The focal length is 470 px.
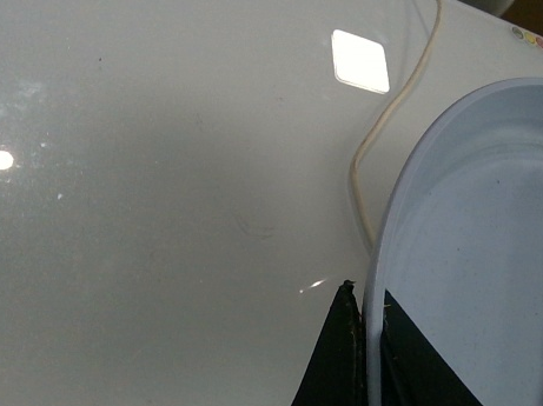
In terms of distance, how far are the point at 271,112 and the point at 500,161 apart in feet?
1.008

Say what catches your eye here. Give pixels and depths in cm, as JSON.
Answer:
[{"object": "plate", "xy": [484, 239], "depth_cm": 13.2}]

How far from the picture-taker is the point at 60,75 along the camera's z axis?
368 mm

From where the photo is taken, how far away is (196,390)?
1.025ft

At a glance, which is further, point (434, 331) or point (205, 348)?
point (205, 348)

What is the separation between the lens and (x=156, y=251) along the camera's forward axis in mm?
338

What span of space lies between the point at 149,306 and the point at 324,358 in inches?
10.47

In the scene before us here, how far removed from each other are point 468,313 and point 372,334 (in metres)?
0.051

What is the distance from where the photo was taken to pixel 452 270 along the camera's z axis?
0.405 feet

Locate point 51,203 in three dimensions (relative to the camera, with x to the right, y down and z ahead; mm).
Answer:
(-147, 0, 325)

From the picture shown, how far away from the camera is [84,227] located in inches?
12.85

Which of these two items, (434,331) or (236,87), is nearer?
(434,331)

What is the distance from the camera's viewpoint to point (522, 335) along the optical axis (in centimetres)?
12.4

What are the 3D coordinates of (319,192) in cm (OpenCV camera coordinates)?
(4.3, -1.0, 41.7)

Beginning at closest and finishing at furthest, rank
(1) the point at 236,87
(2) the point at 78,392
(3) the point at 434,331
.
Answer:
(3) the point at 434,331 → (2) the point at 78,392 → (1) the point at 236,87

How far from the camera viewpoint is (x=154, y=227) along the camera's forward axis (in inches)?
13.58

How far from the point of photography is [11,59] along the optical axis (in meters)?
0.358

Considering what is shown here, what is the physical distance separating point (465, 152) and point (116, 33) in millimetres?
353
